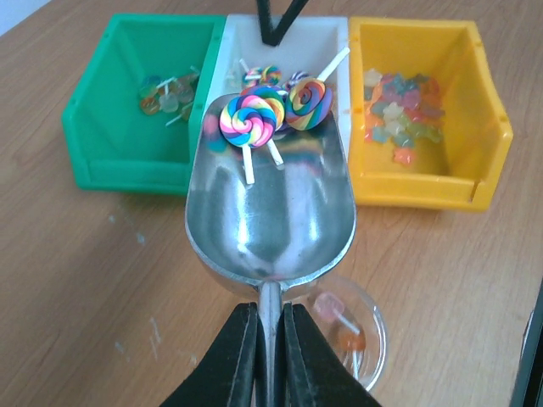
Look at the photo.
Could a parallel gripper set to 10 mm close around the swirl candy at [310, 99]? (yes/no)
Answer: no
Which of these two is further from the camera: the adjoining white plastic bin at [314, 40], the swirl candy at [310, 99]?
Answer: the adjoining white plastic bin
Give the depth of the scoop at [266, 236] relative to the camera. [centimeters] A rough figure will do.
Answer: approx. 12 cm
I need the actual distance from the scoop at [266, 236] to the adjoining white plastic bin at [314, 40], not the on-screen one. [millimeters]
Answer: approx. 281 mm
